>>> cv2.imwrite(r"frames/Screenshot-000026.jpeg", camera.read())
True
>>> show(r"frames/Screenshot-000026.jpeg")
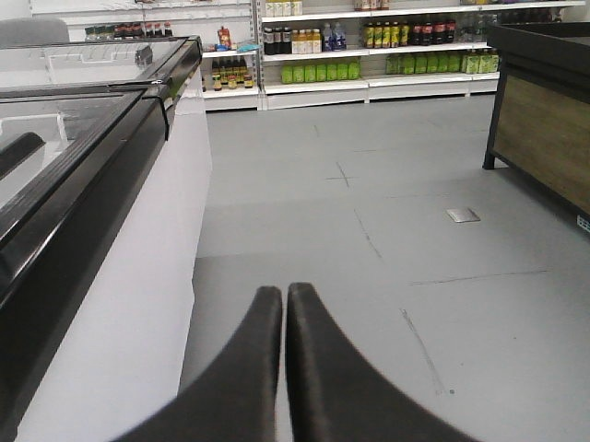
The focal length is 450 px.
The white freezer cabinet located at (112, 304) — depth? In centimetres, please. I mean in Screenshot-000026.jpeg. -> Approx. 53.5 centimetres
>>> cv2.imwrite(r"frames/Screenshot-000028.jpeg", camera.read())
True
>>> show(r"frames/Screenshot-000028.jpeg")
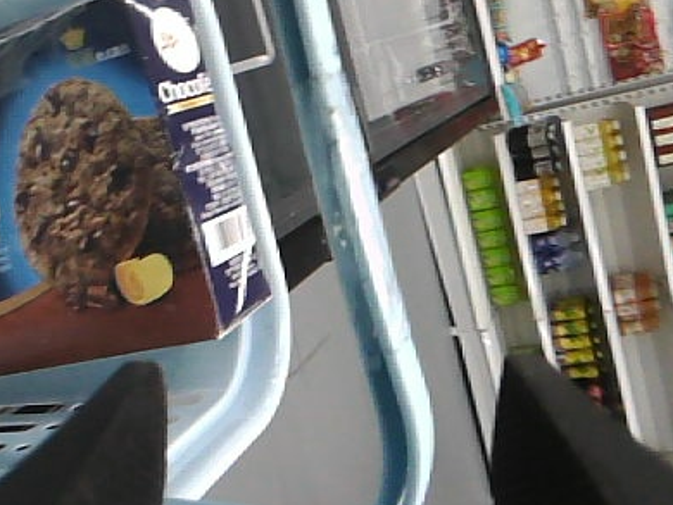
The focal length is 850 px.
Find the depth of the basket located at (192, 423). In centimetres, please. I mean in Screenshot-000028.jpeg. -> Approx. 30.5 centimetres
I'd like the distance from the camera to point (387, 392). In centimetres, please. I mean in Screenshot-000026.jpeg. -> Approx. 7.1 centimetres
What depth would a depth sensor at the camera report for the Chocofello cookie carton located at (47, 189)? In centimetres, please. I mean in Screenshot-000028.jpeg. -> Approx. 30.7 centimetres
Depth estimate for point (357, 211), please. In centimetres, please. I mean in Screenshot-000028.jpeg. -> Approx. 16.4 centimetres
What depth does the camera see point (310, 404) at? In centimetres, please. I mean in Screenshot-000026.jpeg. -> Approx. 6.9 centimetres
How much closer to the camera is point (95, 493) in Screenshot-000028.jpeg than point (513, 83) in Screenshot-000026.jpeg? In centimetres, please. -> 213.5 centimetres
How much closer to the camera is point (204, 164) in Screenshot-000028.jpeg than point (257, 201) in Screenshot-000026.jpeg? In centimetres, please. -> 200.7 centimetres
